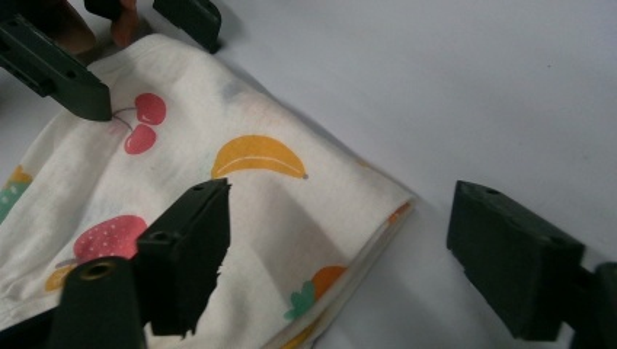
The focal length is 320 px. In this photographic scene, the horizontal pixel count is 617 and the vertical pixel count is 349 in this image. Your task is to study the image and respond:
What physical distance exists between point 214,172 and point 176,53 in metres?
0.064

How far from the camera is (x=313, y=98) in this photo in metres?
0.143

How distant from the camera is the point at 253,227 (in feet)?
0.381

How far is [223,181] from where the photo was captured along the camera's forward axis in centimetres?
8.5

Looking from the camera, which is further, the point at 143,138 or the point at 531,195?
the point at 143,138

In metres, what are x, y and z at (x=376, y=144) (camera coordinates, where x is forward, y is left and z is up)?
(0.124, -0.027, 0.012)

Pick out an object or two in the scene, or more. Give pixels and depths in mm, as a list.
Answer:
- cloth (240, 181): 123 mm

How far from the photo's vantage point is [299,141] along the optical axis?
0.115 meters

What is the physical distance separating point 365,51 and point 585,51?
0.080m

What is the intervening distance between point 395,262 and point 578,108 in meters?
0.081

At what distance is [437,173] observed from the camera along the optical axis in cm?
11.2

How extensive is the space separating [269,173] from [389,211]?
0.045 metres

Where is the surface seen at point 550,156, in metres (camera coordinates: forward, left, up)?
(0.103, -0.079, 0.006)

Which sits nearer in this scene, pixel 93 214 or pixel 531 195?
pixel 531 195

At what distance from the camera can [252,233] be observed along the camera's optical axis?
0.116 meters

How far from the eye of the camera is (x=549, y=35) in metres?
0.119

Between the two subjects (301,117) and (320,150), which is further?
(301,117)

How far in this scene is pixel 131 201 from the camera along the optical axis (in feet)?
0.425
